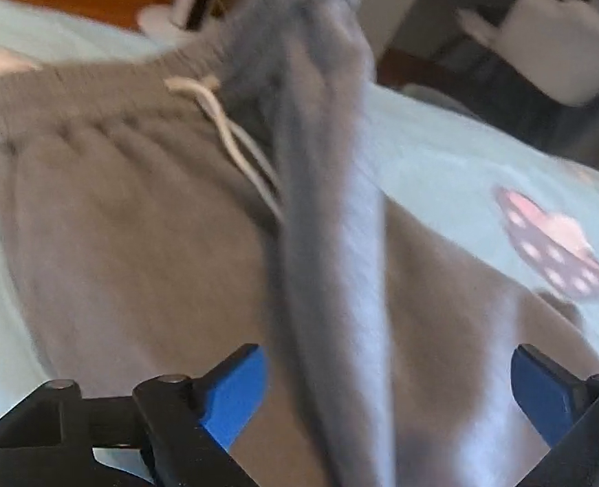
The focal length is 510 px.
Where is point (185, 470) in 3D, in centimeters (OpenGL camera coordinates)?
(-1.9, -3.4, -7.3)

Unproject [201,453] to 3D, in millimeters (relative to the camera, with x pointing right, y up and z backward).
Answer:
(-17, -33, -77)

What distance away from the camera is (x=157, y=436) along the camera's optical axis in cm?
8.2

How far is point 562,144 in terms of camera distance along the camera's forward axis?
5.186ft

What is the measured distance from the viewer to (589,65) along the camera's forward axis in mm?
1168

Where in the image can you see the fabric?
(330, 201)

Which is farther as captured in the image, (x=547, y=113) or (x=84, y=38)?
(x=547, y=113)

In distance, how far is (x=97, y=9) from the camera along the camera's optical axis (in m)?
1.327

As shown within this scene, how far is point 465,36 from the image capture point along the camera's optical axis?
144.6 centimetres

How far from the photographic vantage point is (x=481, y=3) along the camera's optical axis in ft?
4.401

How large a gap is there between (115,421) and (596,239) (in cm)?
49.4

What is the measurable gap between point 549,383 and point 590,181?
0.534m

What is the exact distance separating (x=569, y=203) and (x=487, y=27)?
1.006 metres

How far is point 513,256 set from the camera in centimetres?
37.0

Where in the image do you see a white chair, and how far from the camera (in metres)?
(578, 49), 1.138 metres

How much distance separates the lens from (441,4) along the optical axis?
4.398ft

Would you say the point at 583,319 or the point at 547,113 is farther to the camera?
the point at 547,113

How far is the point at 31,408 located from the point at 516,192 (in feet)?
1.436
